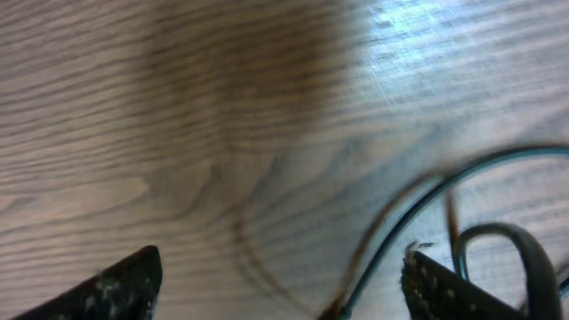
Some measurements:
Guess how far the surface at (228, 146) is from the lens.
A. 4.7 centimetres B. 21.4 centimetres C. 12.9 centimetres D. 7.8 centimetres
C
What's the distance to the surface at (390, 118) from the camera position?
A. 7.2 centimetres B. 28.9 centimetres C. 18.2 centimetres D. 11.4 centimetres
D
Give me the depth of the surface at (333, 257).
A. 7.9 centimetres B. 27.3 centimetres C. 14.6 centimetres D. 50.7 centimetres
C
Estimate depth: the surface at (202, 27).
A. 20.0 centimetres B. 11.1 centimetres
B
